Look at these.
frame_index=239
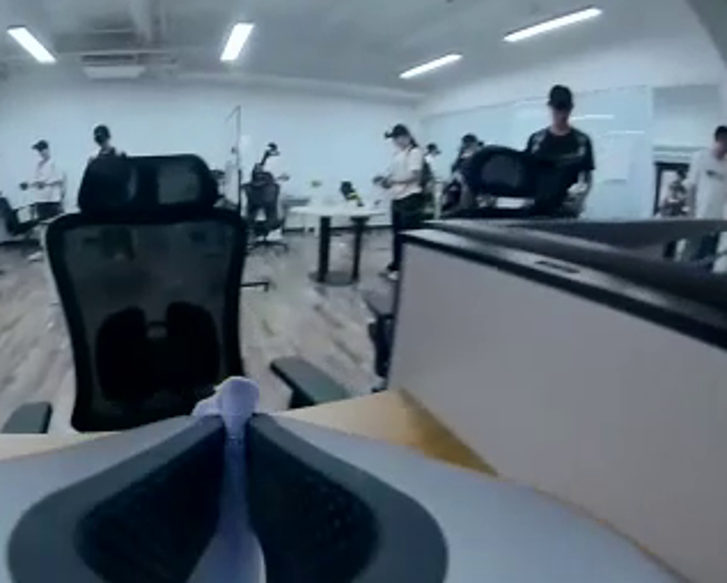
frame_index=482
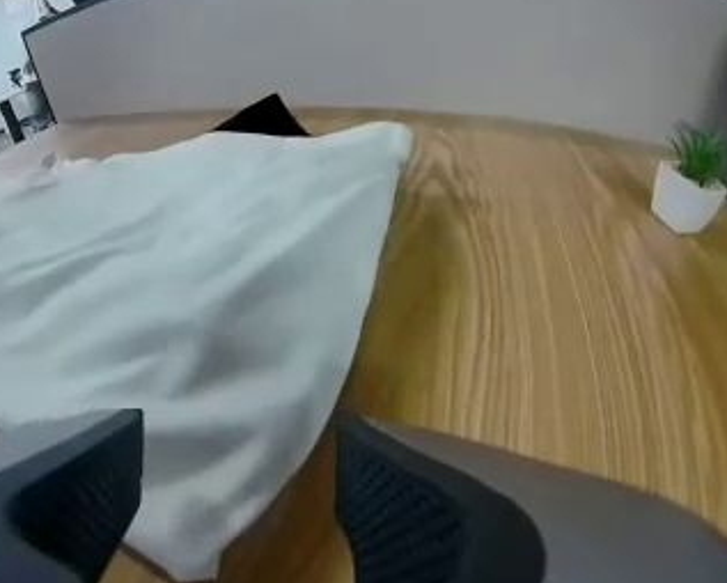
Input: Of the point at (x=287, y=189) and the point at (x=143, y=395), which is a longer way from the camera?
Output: The point at (x=287, y=189).
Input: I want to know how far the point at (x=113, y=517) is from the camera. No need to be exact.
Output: Approximately 6 centimeters.
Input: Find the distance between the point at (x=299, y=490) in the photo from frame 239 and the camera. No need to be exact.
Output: Approximately 8 centimeters.
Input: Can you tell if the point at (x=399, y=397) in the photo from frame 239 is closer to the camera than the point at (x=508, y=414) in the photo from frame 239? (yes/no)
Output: No.
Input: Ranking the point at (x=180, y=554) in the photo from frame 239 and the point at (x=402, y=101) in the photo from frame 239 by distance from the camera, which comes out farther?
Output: The point at (x=402, y=101) in the photo from frame 239.
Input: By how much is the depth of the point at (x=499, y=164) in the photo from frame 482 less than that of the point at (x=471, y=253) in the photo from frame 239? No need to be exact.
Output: 9 centimeters.
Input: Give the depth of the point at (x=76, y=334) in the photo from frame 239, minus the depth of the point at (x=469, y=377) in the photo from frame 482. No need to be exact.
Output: 43 centimeters.
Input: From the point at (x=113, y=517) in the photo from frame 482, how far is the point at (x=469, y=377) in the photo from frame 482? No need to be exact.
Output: Approximately 16 centimeters.
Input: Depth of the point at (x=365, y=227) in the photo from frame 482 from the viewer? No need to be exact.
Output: Approximately 21 centimeters.
